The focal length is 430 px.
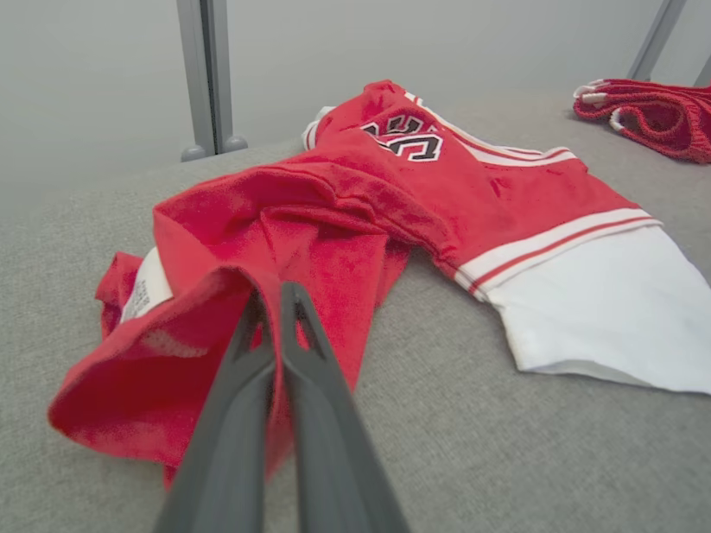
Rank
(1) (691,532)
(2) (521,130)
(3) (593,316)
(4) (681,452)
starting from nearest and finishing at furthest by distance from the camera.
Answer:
1. (1) (691,532)
2. (4) (681,452)
3. (3) (593,316)
4. (2) (521,130)

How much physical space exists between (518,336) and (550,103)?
390 mm

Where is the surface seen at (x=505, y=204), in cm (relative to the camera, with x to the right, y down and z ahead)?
(9.8, -4.1, 30.1)

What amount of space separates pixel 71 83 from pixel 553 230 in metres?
0.543

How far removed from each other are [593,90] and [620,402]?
0.377 meters

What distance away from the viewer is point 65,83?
46.4cm

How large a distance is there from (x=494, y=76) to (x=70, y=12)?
2.450 ft

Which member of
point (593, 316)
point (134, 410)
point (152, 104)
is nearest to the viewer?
point (134, 410)

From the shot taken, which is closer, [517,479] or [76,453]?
[76,453]

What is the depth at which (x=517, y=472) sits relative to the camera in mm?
170

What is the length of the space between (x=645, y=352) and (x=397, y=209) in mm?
135

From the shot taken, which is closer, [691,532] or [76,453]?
[76,453]

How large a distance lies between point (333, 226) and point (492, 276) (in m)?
0.087

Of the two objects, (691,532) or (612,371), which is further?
(612,371)

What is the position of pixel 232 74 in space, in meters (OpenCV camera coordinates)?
(-0.175, -0.275, 0.587)

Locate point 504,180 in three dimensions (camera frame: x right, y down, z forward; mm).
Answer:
(104, -61, 321)

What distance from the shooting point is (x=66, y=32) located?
438 mm

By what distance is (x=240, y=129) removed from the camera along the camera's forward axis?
64.5 cm

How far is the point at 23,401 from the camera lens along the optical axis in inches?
6.10

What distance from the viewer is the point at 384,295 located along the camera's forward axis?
0.222 meters

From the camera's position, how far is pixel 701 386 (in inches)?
8.36

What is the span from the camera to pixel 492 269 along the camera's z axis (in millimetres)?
236

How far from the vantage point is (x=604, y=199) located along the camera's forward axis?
310 millimetres
